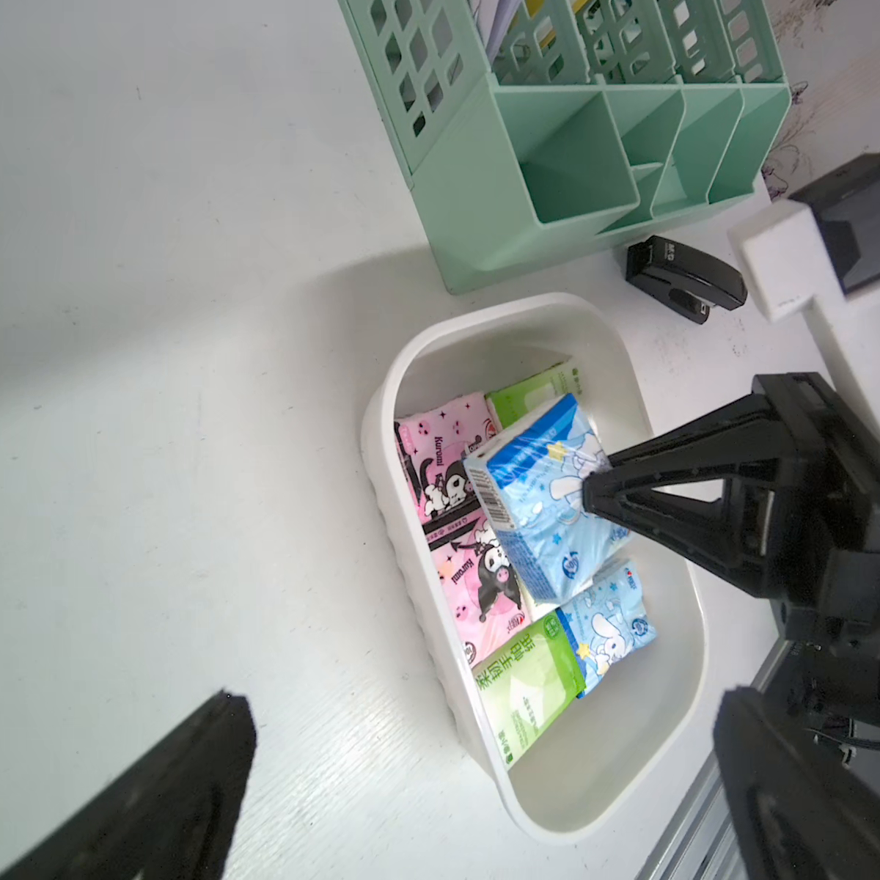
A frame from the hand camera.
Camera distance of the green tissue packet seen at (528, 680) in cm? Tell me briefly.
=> That's 27.0 centimeters.
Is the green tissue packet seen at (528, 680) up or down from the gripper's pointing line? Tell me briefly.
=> It's down in the gripper's frame.
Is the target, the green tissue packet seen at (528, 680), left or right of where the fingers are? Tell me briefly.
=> The green tissue packet seen at (528, 680)? right.
